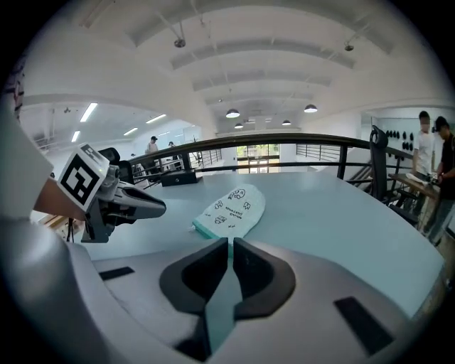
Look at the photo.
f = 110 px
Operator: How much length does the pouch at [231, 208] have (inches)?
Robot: 7.2in
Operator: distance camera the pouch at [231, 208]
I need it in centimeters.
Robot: 27.4cm
